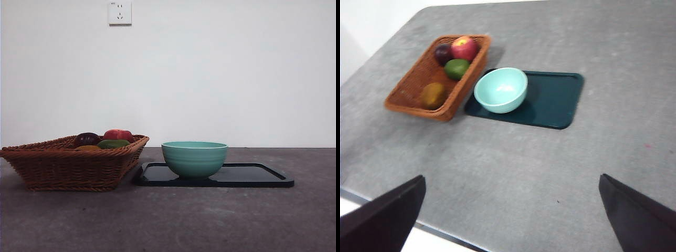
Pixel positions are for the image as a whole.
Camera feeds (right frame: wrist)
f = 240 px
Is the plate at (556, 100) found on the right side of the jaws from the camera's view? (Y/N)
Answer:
Y
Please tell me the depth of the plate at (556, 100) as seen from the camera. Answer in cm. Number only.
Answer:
53.9
